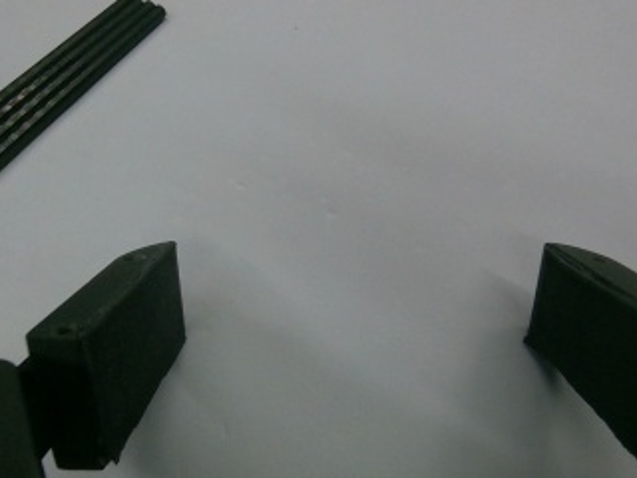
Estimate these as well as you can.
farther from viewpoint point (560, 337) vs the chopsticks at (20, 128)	The chopsticks at (20, 128)
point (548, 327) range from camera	8.4 cm
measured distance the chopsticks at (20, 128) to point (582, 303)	15.0 cm
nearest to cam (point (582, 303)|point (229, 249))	Point (582, 303)
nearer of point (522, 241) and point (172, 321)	Point (172, 321)
